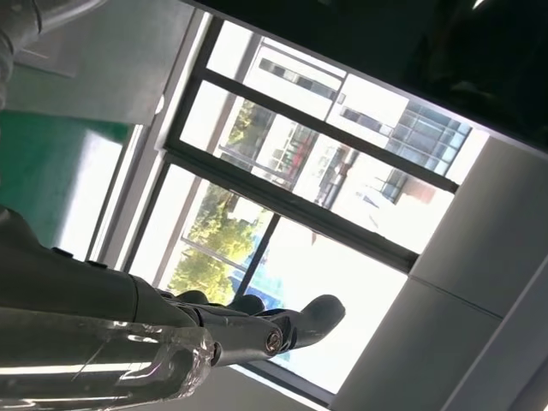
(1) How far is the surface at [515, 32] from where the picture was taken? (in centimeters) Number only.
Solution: 38.5
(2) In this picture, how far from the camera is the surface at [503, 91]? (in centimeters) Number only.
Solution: 40.0
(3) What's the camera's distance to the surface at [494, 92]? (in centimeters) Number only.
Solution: 40.1
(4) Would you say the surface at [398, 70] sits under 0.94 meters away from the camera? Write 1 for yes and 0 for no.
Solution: 1
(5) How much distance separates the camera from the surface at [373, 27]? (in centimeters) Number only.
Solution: 39.5
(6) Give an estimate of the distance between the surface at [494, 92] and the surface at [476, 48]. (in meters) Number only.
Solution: 0.050
